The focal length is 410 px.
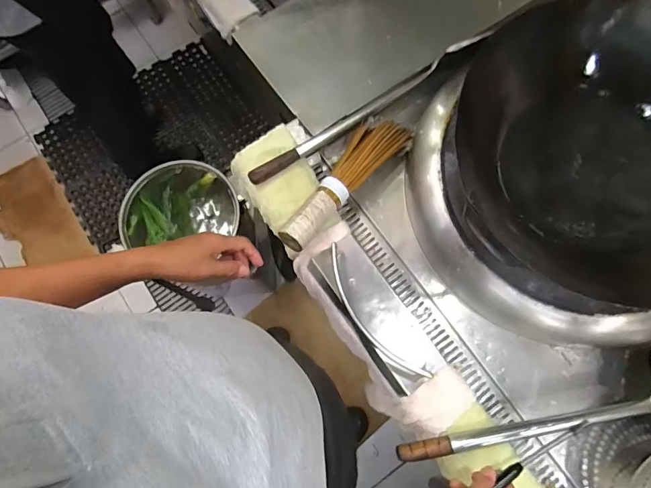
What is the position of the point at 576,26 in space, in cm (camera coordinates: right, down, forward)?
(33.3, -28.9, 54.4)

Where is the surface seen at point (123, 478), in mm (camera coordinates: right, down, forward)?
(-103, 120, 209)

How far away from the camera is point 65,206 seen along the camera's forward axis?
151.9 cm

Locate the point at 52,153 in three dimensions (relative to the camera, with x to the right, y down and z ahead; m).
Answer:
(-1.048, -0.347, 1.575)

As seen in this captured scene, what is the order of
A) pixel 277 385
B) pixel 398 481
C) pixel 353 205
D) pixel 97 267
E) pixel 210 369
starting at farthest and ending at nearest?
pixel 398 481 → pixel 353 205 → pixel 97 267 → pixel 277 385 → pixel 210 369

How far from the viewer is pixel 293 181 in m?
0.699

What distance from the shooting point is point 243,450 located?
30.2cm

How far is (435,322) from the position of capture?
2.277ft

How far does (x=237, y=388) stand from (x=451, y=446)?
0.394 meters

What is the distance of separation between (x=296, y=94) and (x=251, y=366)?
55.1cm

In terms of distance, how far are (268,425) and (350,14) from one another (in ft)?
2.377

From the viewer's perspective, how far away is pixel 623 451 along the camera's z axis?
2.088 ft

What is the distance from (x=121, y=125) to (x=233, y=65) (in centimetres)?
49.4

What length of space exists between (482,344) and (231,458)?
50.8cm

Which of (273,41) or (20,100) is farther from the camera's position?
(20,100)

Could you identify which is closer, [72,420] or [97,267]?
[72,420]

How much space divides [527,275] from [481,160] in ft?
0.583

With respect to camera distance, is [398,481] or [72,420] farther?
[398,481]

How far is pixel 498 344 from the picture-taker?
0.681m

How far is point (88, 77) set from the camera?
146.0 cm

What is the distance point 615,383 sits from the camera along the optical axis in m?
0.655

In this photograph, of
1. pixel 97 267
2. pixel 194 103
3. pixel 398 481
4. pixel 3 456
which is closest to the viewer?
pixel 3 456

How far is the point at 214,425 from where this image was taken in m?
0.296
